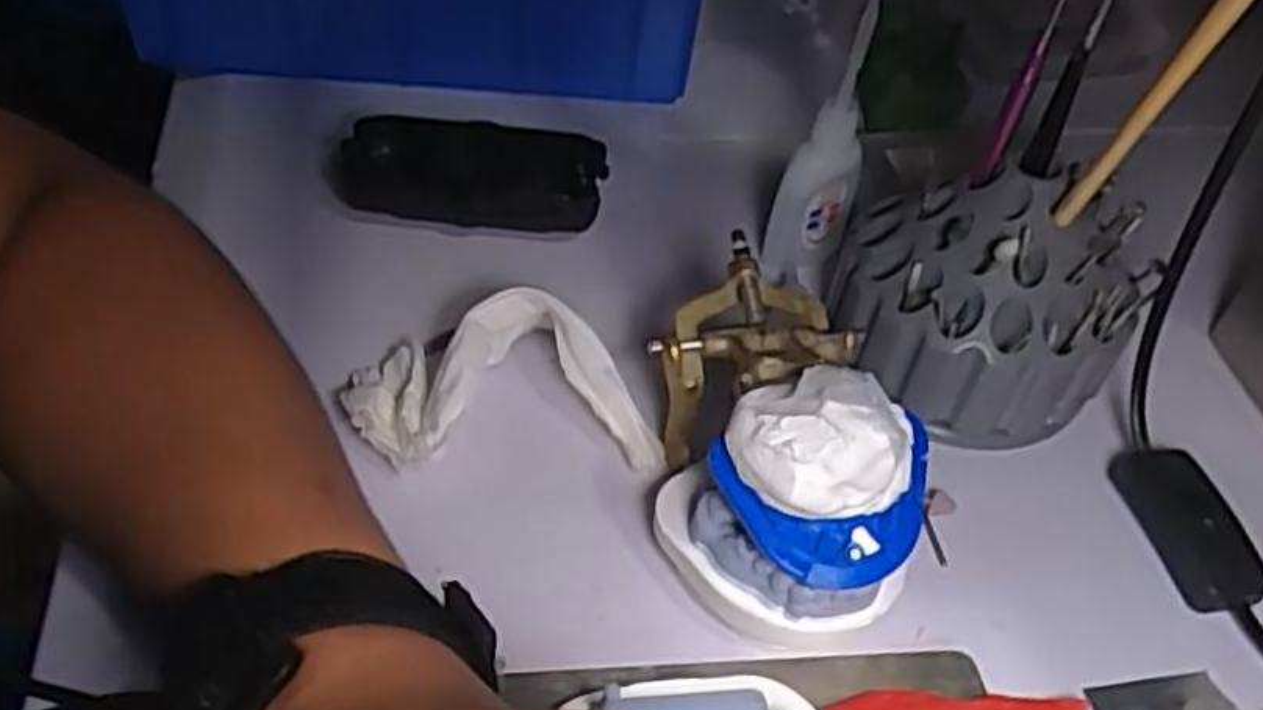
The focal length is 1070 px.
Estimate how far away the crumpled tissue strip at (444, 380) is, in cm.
38.7
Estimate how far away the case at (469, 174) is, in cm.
47.7
